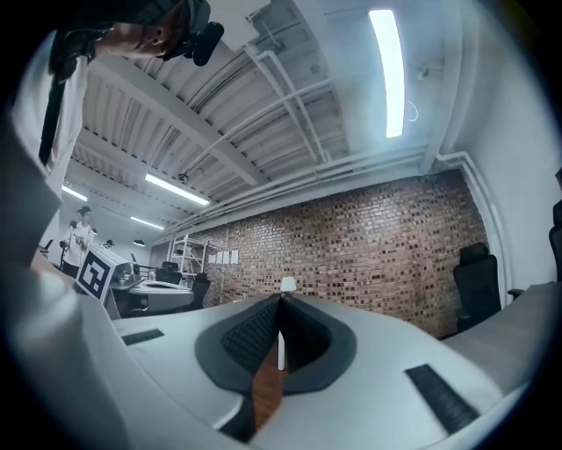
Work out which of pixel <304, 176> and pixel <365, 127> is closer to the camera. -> Pixel <365, 127>
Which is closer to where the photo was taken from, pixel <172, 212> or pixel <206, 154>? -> Pixel <206, 154>
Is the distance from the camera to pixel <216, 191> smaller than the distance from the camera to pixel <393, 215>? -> No
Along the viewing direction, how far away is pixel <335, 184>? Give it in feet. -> ~6.6 ft
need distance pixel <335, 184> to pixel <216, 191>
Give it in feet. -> ~8.1 ft
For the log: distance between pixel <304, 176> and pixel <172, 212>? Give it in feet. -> ~12.9 ft
